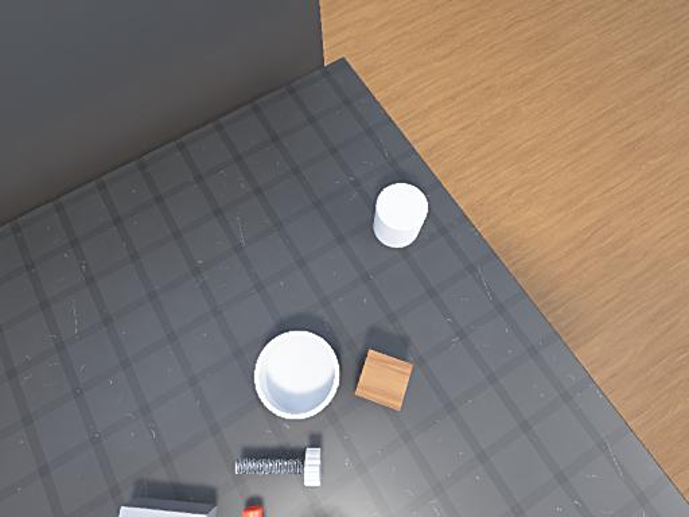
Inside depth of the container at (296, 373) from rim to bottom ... 2.9 cm
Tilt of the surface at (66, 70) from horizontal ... 90 degrees
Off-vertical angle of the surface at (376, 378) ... 90 degrees
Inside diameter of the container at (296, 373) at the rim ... 6.6 cm
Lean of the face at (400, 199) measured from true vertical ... 90 degrees
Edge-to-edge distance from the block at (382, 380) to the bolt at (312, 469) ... 5.3 cm
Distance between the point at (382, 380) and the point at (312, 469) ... 9.1 cm
